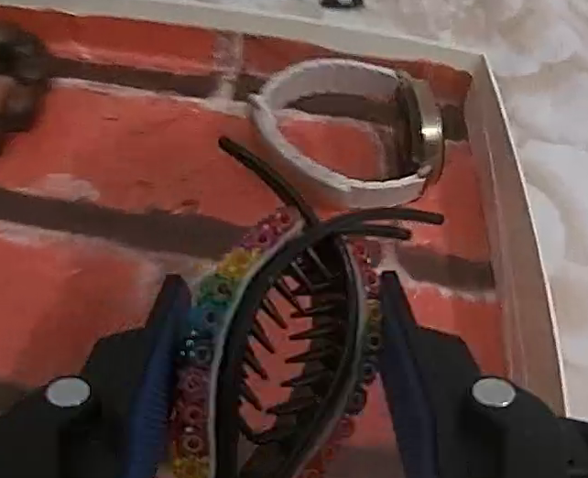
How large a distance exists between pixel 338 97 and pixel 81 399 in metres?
0.20

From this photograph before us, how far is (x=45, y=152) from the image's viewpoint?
21.2 cm

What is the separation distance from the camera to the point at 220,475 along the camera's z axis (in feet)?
0.30

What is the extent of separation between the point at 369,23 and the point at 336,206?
0.14m

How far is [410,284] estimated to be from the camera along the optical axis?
0.20m

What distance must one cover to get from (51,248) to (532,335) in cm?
16.8

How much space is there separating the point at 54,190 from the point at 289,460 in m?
0.15

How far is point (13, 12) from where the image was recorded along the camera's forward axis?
0.760 feet

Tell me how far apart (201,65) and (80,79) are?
5.7 cm

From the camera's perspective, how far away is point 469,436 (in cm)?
7.7

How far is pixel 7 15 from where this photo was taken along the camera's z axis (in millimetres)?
232

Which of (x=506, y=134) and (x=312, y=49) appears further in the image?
(x=312, y=49)

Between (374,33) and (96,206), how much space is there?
0.14 m

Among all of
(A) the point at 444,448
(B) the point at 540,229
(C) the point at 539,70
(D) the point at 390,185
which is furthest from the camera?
(C) the point at 539,70

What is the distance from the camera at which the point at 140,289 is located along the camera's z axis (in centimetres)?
18.8

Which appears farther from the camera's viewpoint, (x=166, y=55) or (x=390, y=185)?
(x=166, y=55)

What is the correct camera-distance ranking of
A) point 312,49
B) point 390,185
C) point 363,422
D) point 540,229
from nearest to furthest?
1. point 363,422
2. point 390,185
3. point 540,229
4. point 312,49

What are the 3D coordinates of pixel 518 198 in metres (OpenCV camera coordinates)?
(0.083, -0.013, 0.198)

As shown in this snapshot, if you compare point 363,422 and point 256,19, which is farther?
point 256,19

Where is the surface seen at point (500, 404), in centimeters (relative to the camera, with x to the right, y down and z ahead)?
(3.0, 2.5, 7.7)

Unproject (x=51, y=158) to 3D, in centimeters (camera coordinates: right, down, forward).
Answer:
(-9.8, -3.0, 21.2)

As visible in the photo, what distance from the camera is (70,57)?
244 millimetres

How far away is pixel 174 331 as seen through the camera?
101mm
